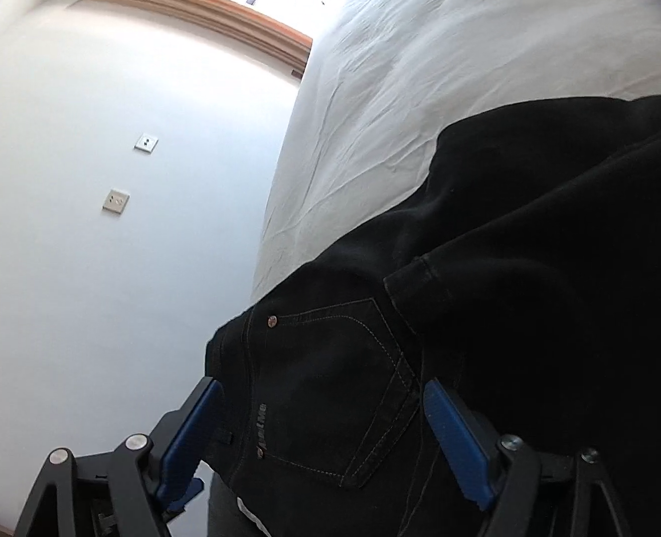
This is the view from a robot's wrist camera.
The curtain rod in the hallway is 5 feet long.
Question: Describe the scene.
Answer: A pair of black pants with a stitched back pocket lies on a surface covered with white fabric. Two gripper jaws with blue pads reach in from the bottom of the view. A pale wall with two small square plates is on the left, and there is a bright area at the top.

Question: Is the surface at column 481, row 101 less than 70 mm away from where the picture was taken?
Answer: No

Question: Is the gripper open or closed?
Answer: The gripper is open, with a wide gap between its jaws.

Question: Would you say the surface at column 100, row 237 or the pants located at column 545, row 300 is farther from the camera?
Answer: The surface at column 100, row 237

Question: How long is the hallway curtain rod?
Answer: 5 feet

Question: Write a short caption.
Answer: A gripper with blue pads reaches toward black pants lying on white fabric.

